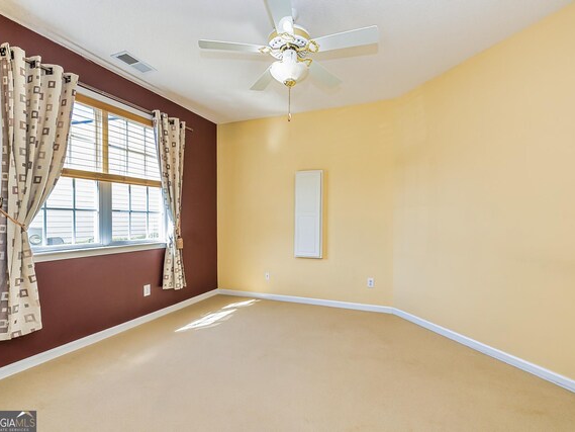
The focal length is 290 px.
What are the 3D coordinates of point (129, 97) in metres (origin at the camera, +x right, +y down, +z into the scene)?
(-1.64, -1.23, 3.05)

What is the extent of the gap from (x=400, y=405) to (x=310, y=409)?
1.90 ft

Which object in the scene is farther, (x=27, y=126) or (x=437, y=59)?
(x=437, y=59)

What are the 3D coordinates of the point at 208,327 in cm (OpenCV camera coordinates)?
(-84, 120, 311)

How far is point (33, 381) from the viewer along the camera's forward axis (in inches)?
82.3

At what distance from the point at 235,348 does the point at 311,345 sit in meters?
0.69

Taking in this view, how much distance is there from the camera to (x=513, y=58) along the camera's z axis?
224 cm

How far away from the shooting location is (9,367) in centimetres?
217

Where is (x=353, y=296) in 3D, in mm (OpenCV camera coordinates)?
(866, 1062, 3736)

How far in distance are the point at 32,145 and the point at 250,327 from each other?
2457 millimetres

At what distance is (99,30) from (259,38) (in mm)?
1242

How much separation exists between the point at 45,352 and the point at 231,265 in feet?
7.86

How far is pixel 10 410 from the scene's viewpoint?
1.79 metres

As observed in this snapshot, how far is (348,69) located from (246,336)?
2.82m

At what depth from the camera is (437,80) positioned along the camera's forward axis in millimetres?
2930

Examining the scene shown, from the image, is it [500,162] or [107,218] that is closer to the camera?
[500,162]

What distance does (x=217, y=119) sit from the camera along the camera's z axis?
437cm

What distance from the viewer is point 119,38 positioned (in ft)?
7.85

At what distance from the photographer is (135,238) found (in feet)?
10.6

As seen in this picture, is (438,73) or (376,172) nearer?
(438,73)

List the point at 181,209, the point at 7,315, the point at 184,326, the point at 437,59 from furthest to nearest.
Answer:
1. the point at 181,209
2. the point at 184,326
3. the point at 437,59
4. the point at 7,315

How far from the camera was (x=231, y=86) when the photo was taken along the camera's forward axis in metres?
3.21

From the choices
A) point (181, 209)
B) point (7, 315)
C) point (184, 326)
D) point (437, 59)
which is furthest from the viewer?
point (181, 209)
